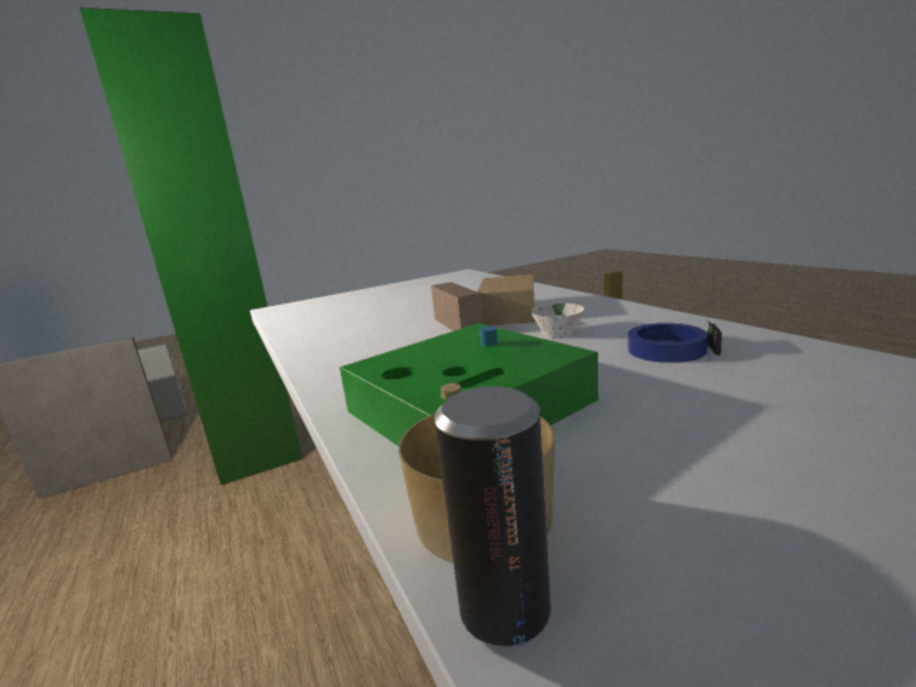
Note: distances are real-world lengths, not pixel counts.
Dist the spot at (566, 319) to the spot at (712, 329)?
195 mm
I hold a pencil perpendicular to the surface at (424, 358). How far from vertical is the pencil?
0 degrees
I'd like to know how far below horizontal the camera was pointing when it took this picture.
18 degrees
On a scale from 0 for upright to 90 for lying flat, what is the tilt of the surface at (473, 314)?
0 degrees
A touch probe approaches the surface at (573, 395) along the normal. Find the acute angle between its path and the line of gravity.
90 degrees
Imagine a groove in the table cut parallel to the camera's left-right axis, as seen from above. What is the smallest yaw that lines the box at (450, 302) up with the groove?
68 degrees
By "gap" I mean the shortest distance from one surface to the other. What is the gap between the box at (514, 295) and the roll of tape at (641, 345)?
194 mm
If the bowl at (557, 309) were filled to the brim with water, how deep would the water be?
38 mm
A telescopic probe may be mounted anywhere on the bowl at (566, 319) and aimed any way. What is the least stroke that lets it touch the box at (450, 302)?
84 mm
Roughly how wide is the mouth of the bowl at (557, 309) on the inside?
80 mm
